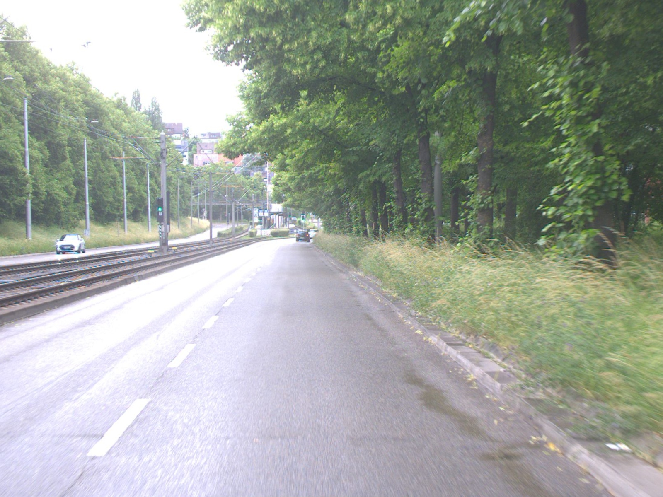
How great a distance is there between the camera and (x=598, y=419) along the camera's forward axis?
34.1 ft

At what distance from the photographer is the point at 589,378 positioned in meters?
11.1

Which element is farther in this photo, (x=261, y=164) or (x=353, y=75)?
(x=261, y=164)

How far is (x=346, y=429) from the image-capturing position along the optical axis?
10.8 metres

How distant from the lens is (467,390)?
13760mm

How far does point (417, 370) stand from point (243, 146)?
37956 millimetres

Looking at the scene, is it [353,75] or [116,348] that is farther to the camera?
[353,75]

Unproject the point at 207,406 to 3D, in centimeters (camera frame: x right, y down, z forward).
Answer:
(-106, 134, 1212)

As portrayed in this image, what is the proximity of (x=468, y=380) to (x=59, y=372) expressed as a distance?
4240 mm

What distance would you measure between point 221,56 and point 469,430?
14739 mm

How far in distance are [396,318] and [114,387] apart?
427 inches

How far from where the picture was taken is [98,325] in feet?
70.5

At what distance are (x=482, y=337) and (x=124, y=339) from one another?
5.01 metres

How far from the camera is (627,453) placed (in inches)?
345

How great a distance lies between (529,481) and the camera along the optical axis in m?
8.94

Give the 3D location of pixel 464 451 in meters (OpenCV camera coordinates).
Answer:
(0.93, 1.41, 9.96)

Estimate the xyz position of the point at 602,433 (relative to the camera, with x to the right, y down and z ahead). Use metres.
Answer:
(1.78, 1.21, 9.34)

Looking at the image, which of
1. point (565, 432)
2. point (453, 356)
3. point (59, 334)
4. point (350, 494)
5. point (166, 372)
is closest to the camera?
point (350, 494)

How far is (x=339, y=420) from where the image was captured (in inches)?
443

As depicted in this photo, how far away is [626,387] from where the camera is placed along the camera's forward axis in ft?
29.1

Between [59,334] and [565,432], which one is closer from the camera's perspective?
[565,432]

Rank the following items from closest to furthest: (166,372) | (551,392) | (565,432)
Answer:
(565,432)
(551,392)
(166,372)

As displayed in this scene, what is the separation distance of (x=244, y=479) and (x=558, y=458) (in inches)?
90.9
